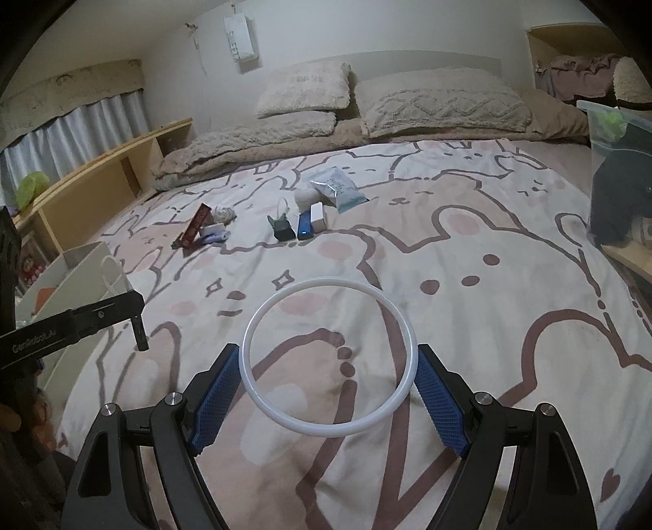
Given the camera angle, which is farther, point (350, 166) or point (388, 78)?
point (388, 78)

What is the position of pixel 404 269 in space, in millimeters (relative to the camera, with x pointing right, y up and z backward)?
(79, 12, -253)

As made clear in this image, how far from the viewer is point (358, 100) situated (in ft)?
2.726

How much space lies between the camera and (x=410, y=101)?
66.0cm

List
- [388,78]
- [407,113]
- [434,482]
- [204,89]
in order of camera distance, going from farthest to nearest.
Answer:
[204,89] → [388,78] → [407,113] → [434,482]

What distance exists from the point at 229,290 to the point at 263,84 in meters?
1.231

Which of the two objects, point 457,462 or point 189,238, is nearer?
point 457,462

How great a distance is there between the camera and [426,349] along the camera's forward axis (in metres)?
0.104

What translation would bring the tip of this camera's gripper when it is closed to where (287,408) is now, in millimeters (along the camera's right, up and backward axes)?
(-30, -53, -31)

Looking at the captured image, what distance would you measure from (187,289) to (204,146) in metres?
0.796

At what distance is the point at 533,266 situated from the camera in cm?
20.4

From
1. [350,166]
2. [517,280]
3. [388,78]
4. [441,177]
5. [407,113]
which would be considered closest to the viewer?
[517,280]

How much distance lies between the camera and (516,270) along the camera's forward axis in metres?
0.207

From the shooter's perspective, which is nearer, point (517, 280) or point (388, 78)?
point (517, 280)

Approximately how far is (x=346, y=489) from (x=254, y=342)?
14.6cm

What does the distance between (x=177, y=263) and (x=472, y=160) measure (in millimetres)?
665

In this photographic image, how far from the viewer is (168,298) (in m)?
0.308

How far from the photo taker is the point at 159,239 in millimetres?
523

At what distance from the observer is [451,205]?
13.35 inches

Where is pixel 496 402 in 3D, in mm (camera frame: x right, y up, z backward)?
(57, -41, -64)

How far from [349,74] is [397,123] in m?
0.447

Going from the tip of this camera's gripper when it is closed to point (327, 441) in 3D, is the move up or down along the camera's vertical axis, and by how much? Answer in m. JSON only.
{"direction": "down", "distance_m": 0.065}

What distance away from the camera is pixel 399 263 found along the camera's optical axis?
0.262 meters

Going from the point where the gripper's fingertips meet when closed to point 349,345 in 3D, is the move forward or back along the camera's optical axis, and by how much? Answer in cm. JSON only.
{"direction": "forward", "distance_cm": 6.4}

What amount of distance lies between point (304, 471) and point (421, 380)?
0.313ft

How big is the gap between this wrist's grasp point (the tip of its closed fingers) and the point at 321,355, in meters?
0.066

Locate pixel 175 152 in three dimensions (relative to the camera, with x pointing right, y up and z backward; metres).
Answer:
(-0.710, 0.598, -0.906)
